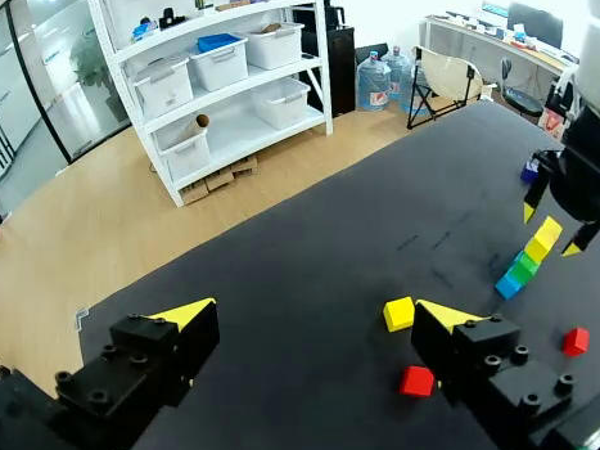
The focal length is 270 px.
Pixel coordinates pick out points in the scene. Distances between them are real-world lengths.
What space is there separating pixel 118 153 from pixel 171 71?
1.482 metres

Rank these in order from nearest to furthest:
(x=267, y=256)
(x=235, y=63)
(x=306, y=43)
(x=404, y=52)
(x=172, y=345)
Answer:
1. (x=172, y=345)
2. (x=267, y=256)
3. (x=235, y=63)
4. (x=306, y=43)
5. (x=404, y=52)

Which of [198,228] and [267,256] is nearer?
[267,256]

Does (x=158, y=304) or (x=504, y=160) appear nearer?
(x=158, y=304)

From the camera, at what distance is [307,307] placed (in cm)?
33.1

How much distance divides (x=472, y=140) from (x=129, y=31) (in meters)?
1.751

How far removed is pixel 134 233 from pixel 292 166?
1066 millimetres

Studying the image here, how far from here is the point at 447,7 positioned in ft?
6.352

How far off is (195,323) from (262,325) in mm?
246

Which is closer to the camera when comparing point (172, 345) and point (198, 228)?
point (172, 345)

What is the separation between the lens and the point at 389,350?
0.924ft

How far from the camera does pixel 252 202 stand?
1.479m

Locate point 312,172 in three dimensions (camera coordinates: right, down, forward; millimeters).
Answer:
(75, -305, 1567)

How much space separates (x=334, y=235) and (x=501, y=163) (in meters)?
0.408

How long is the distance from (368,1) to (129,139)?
2550 mm

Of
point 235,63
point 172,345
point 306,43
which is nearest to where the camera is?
point 172,345

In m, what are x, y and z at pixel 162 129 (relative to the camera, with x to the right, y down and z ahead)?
(-0.818, -0.546, 1.376)

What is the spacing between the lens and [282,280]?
14.13 inches

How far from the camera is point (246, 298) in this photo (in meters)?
0.347

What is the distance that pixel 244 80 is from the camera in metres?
1.238

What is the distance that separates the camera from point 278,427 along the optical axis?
0.785 ft

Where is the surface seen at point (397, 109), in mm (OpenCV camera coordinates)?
(781, -917, 1932)

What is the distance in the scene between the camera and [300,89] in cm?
153.0
